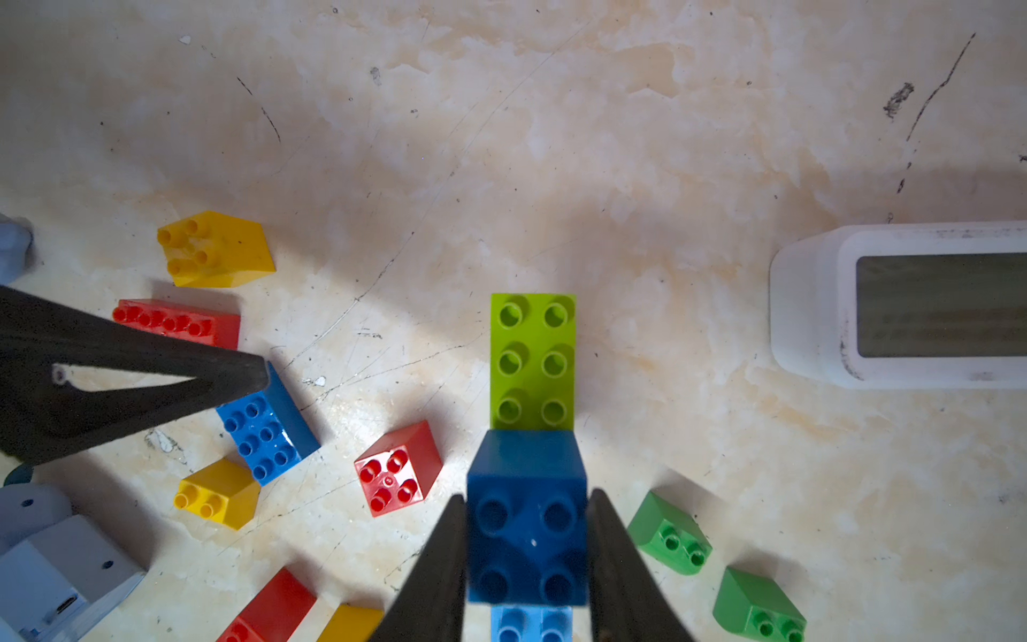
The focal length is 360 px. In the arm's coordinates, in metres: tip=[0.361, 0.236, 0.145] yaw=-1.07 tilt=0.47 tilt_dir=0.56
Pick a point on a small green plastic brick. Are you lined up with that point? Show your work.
Small green plastic brick: at (533, 319)
Spot straight below the gripper: (519, 520)
Gap right in the picture ~ 0.004 m
Gap up in the picture ~ 0.049 m
Picture right, in the arm's axes = (cos(yaw), sin(yaw)) = (cos(-1.07), sin(-1.07)) = (0.480, -0.877)
Picture up, in the arm's axes = (-sin(yaw), cos(yaw)) = (0.877, 0.480)
Move = gap right * picture right + gap up * picture up = 0.004 * (0.480, -0.877) + 0.049 * (0.877, 0.480) = (0.045, 0.020) m
Goal = tip + move = (0.361, 0.236) + (0.045, 0.020) = (0.406, 0.256) m
Length of the move = sqrt(0.045**2 + 0.020**2) = 0.049 m
Lined up (within 0.02 m)? 0.049 >= 0.02, so no
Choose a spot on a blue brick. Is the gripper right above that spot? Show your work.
Blue brick: at (265, 424)
Spot straight below the gripper: (519, 520)
Gap right in the picture ~ -0.159 m
Gap up in the picture ~ -0.013 m (measured parallel to the ground, though from here the point appears above the landing spot)
Picture right, in the arm's axes = (cos(yaw), sin(yaw)) = (cos(-1.07), sin(-1.07)) = (0.480, -0.877)
Picture up, in the arm's axes = (-sin(yaw), cos(yaw)) = (0.877, 0.480)
Move = gap right * picture right + gap up * picture up = -0.159 * (0.480, -0.877) + (-0.013) * (0.877, 0.480) = (-0.088, 0.133) m
Goal = tip + move = (0.361, 0.236) + (-0.088, 0.133) = (0.273, 0.369) m
Length of the move = sqrt((-0.088)**2 + 0.133**2) = 0.159 m
Lined up (within 0.02 m)? 0.159 >= 0.02, so no
